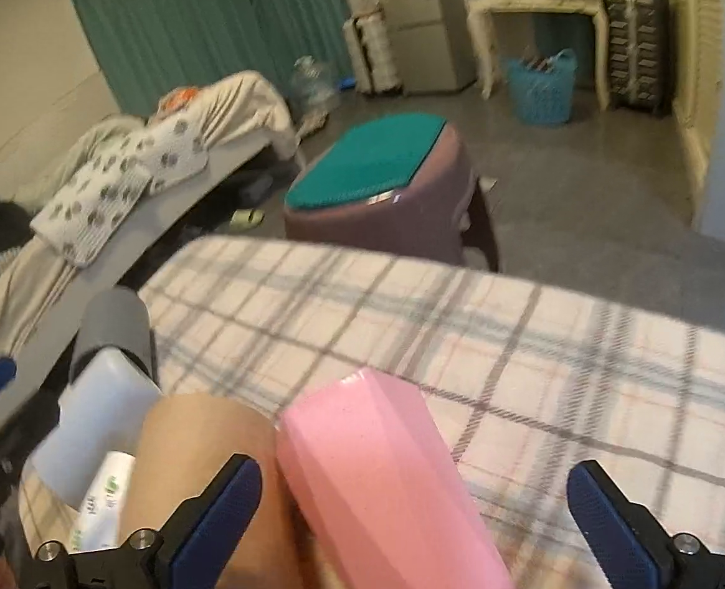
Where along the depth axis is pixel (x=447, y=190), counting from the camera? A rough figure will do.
About 50 centimetres
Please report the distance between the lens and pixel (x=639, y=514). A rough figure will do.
About 6 centimetres
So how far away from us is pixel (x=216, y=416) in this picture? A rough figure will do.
About 14 centimetres
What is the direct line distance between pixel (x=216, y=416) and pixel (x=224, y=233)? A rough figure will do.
About 157 centimetres
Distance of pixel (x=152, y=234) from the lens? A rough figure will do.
About 124 centimetres
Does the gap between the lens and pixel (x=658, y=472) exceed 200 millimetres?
No
